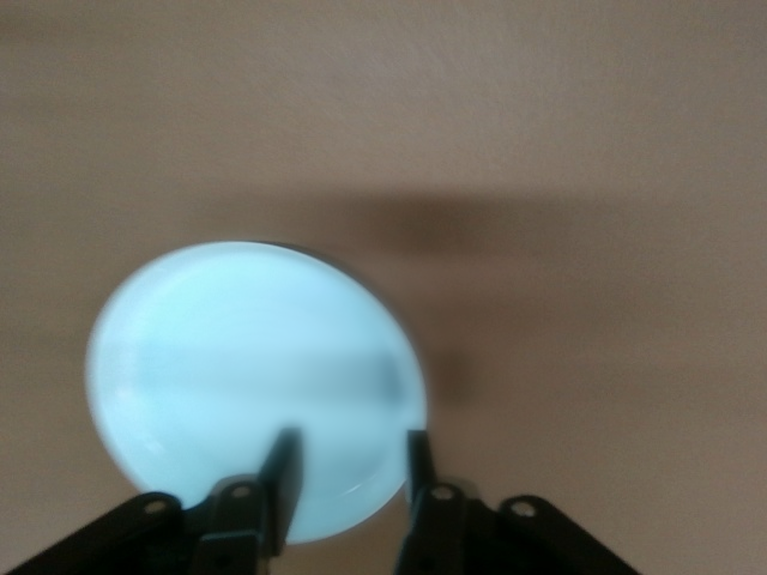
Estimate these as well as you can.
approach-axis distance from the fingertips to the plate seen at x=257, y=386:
10 cm
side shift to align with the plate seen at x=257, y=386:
6 cm left
